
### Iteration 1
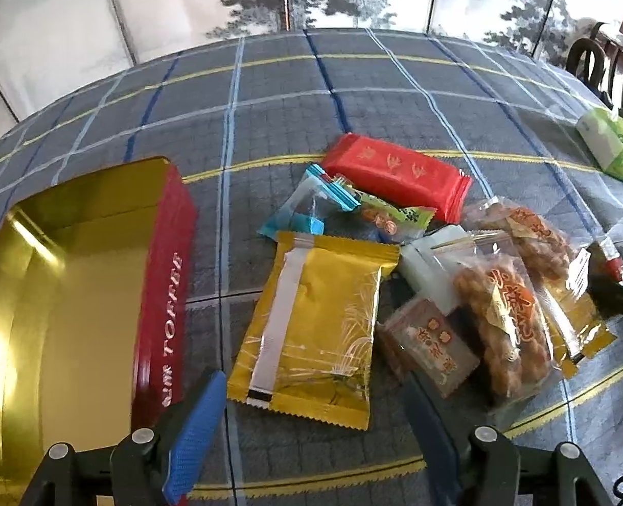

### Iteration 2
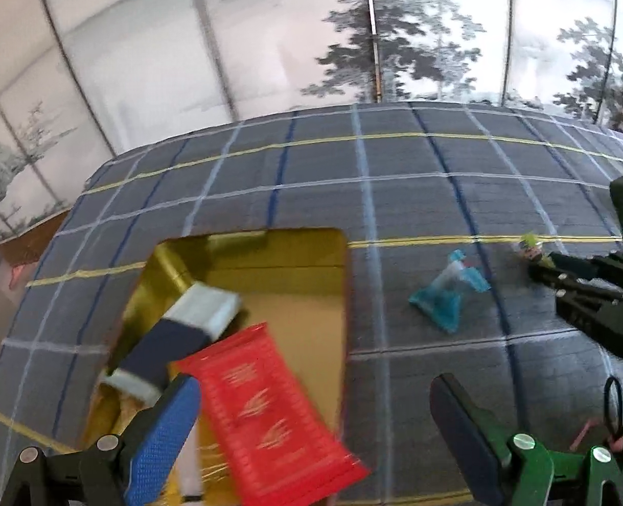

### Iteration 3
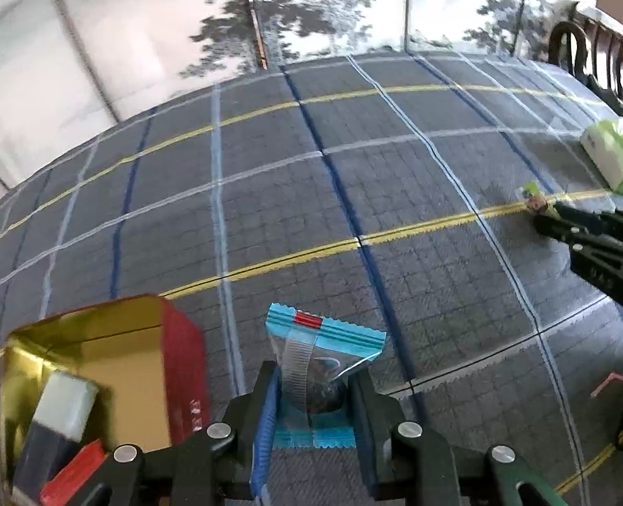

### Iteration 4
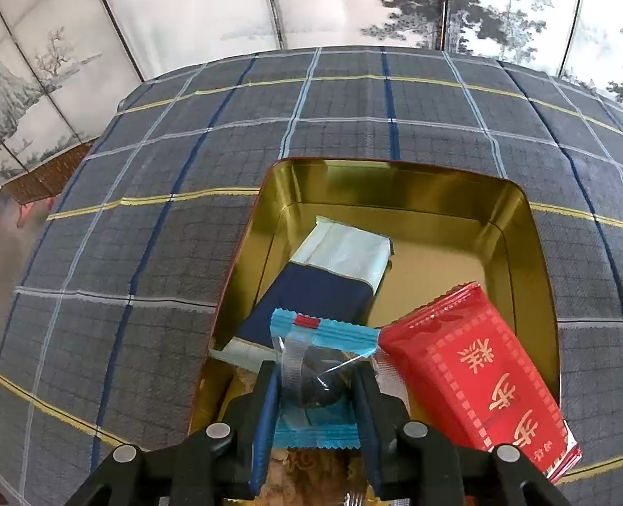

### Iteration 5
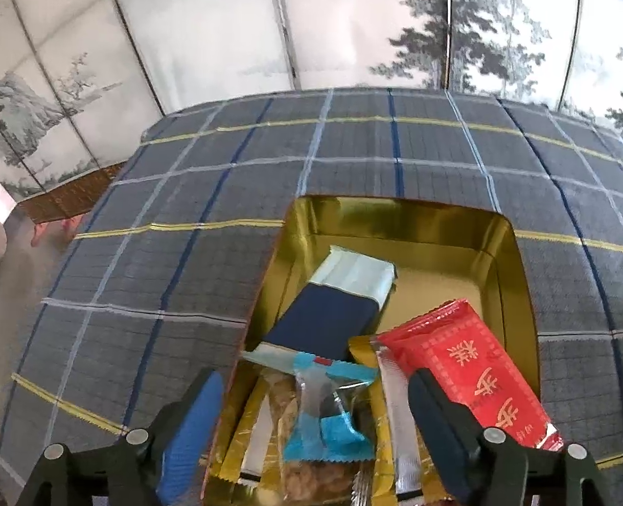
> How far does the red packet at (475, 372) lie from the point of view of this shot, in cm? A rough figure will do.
Depth: 13 centimetres.
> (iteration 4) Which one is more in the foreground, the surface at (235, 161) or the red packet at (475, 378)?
The red packet at (475, 378) is closest.
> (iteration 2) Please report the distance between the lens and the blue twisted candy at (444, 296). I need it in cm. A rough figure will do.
About 22 centimetres.
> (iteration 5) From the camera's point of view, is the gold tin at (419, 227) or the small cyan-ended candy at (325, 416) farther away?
The gold tin is further.
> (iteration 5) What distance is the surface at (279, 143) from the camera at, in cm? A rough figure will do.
Approximately 41 centimetres.
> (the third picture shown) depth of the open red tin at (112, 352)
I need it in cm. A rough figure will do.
Roughly 20 centimetres from the viewpoint.
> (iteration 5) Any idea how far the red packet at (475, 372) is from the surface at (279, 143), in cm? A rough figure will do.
37 centimetres
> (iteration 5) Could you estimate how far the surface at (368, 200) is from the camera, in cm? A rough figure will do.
I'd estimate 24 centimetres.
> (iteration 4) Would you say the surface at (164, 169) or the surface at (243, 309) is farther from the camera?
I think the surface at (164, 169).
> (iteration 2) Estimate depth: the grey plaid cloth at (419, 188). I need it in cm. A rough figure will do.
It's roughly 34 centimetres from the lens.
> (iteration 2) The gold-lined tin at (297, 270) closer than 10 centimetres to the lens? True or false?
False.
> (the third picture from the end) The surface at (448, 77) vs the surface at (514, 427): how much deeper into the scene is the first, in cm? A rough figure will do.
Roughly 24 centimetres.
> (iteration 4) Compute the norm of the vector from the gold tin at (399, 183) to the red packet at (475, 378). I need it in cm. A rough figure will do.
Roughly 14 centimetres.
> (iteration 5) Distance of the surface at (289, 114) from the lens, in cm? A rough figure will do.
Its depth is about 47 centimetres.
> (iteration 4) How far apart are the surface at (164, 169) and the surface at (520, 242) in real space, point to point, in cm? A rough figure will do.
I get 34 centimetres.
